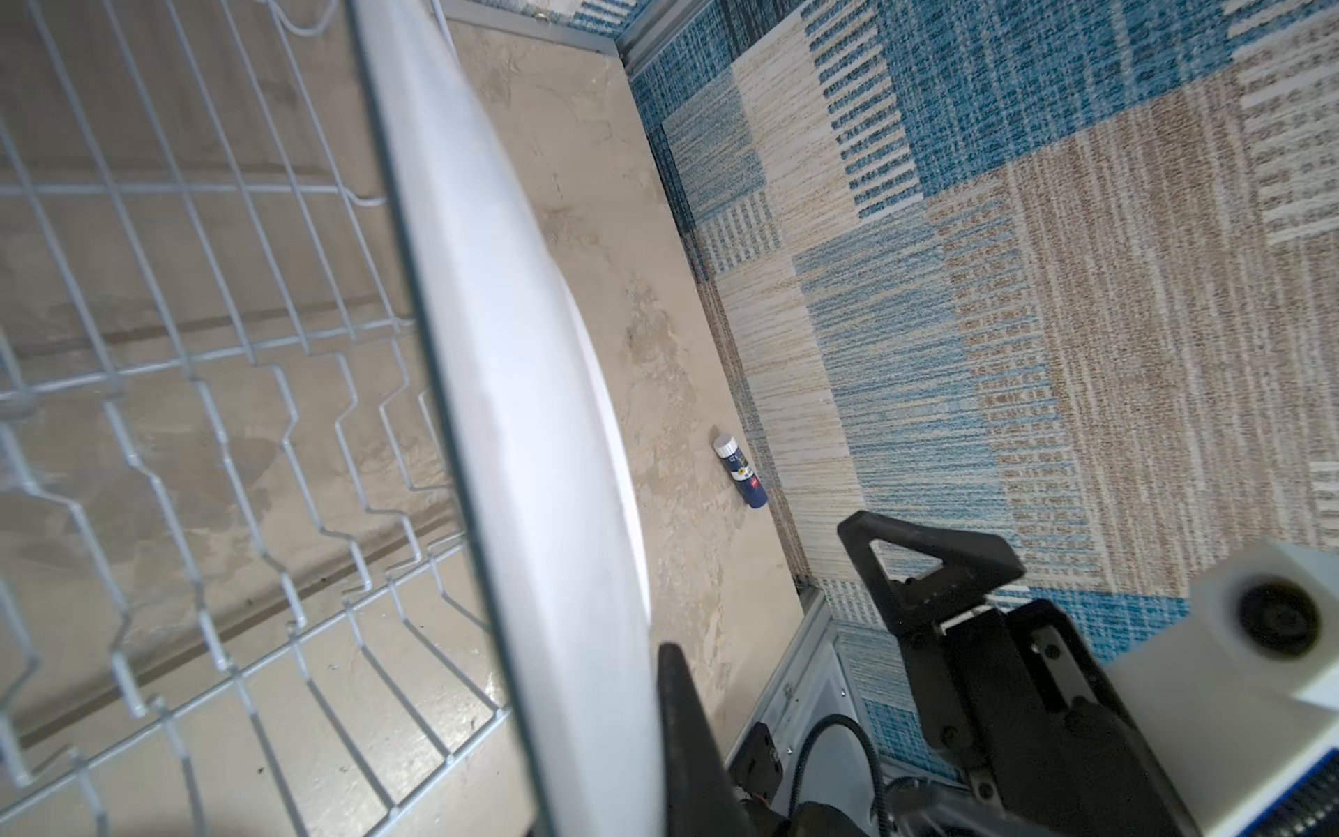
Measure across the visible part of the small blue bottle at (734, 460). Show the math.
Actual size ~ 10.1 cm
Edge pixels: (719, 435), (761, 506)
Size in pixels = sqrt((761 - 719)**2 + (506 - 435)**2) = 82 px
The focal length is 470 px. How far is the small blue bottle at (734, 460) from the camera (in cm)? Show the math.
Distance from the camera = focal length * actual size / size in pixels = 470 * 10.1 / 82 = 57.9 cm
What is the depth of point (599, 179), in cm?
49.3
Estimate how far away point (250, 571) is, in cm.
25.5
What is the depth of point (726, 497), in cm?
56.0
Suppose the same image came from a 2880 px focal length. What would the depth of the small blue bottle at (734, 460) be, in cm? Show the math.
Distance from the camera = focal length * actual size / size in pixels = 2880 * 10.1 / 82 = 354.7 cm
